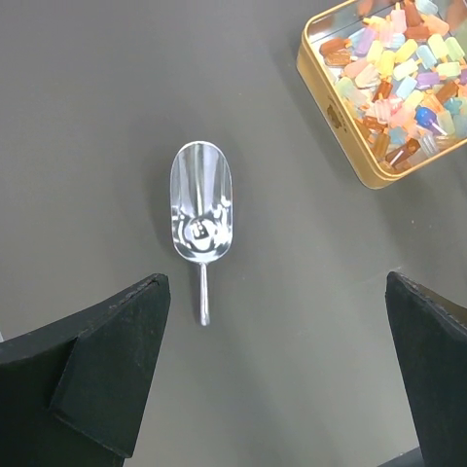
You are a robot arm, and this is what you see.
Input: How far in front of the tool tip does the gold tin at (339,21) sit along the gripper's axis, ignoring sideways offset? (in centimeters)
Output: 36.9cm.
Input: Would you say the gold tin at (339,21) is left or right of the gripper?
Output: Looks like right.
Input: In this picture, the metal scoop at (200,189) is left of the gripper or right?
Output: Left for the metal scoop at (200,189).
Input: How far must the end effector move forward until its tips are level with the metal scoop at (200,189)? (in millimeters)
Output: Close to 181mm.
